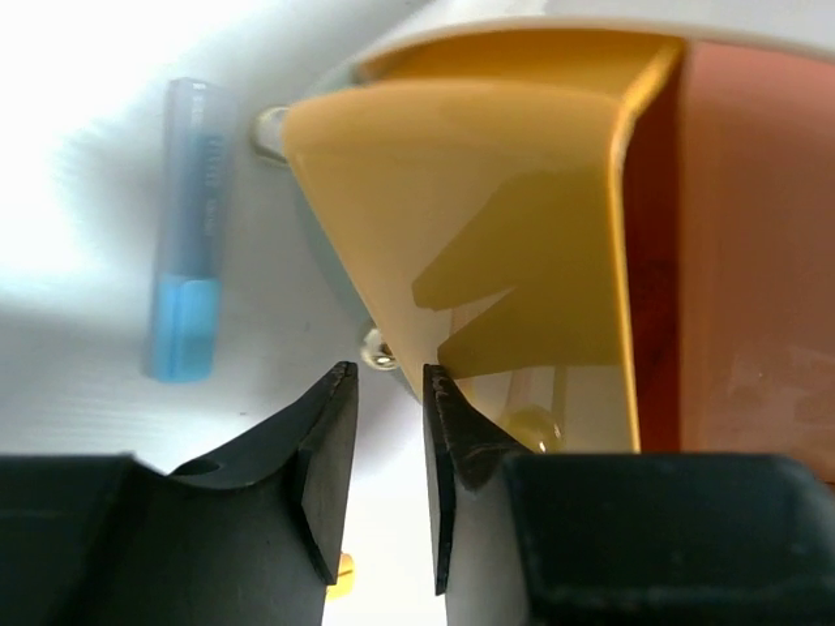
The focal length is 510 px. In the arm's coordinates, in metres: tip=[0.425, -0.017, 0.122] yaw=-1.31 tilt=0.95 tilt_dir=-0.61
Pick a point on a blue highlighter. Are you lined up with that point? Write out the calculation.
Blue highlighter: at (201, 107)
Spot straight below the gripper: (226, 306)
Gap right in the picture: about 0.001 m
Gap up in the picture: about 0.077 m
Picture right, in the arm's axes = (cos(yaw), sin(yaw)) = (cos(-1.31), sin(-1.31)) = (0.258, -0.966)
Picture up, in the arm's axes = (-sin(yaw), cos(yaw)) = (0.966, 0.258)
Move = gap right * picture right + gap up * picture up = 0.001 * (0.258, -0.966) + 0.077 * (0.966, 0.258) = (0.075, 0.019) m
Target = tip + move = (0.425, -0.017) + (0.075, 0.019) = (0.500, 0.002) m
Distance to move = sqrt(0.075^2 + 0.019^2) = 0.077 m
Lined up (within 0.02 m)? 0.077 >= 0.02, so no
